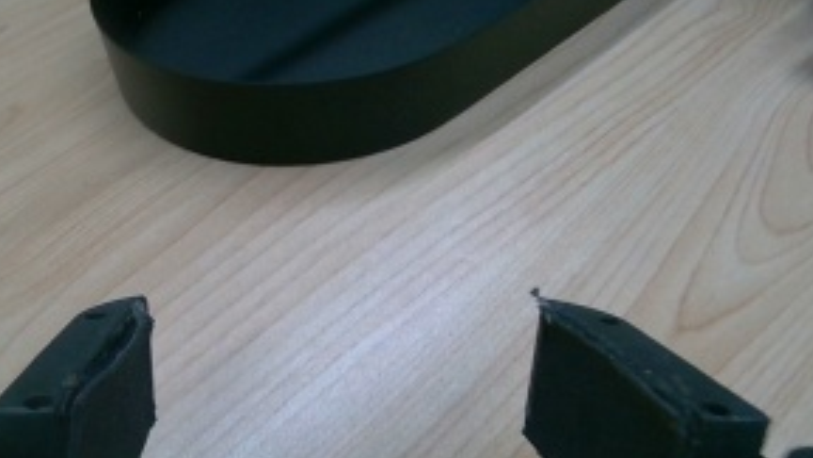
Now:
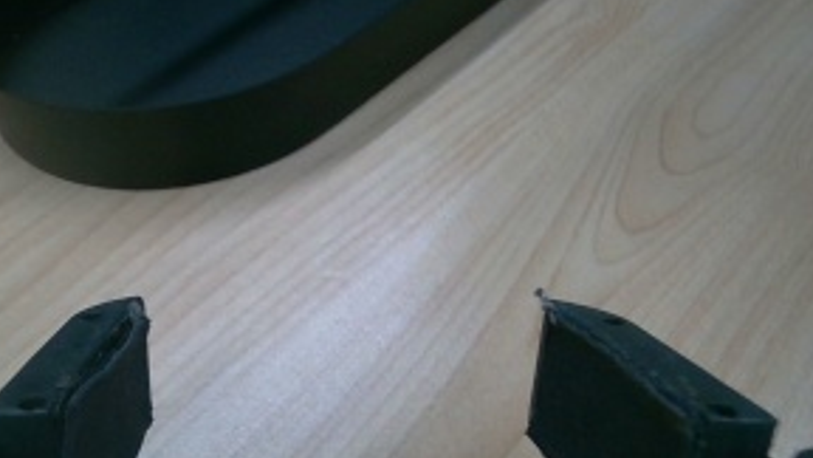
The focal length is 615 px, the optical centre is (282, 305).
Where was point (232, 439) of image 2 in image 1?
[368, 409]
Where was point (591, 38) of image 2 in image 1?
[729, 35]
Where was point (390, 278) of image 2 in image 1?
[523, 264]
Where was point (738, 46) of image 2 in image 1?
out of view
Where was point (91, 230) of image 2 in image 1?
[220, 201]
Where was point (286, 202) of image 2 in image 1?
[413, 184]
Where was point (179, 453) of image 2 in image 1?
[314, 419]
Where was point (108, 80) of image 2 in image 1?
[232, 59]
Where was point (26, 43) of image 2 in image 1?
[151, 21]
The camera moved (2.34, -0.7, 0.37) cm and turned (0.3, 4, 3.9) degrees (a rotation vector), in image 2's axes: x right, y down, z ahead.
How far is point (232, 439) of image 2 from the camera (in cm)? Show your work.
Match in image 1: (368, 409)
Lens distortion: small
Corrected for the turn = (368, 409) rotated by (-0.3, -4, -3.9) degrees = (332, 407)
Disparity in x = 332 - 232 = 100 px
Pixels from centre = 332 - 282 = 50 px
Depth = (focal length * move right - pixels from centre * move ahead) / disparity = (615 * 2.34 - 50 * 0.37) / 100 = (1439.1 - 18.5) / 100 = 1420.6 / 100 = 14.2 cm
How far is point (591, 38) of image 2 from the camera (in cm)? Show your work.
Match in image 1: (729, 35)
Lens distortion: small
Corrected for the turn = (729, 35) rotated by (-0.3, -4, -3.9) degrees = (648, 24)
Disparity in x = 648 - 591 = 57 px
Pixels from centre = 648 - 282 = 366 px
Depth = (focal length * move right - pixels from centre * move ahead) / disparity = (615 * 2.34 - 366 * 0.37) / 57 = (1439.1 - 135.42) / 57 = 1303.68 / 57 = 22.9 cm
